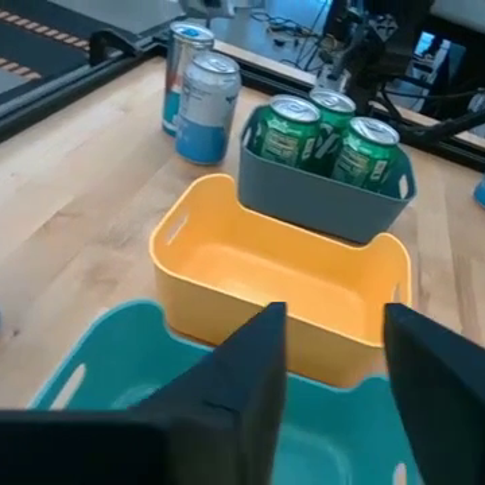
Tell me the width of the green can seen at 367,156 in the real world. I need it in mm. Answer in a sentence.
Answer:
That'd be about 57 millimeters.
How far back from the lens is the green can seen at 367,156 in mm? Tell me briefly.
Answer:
Close to 460 millimeters.
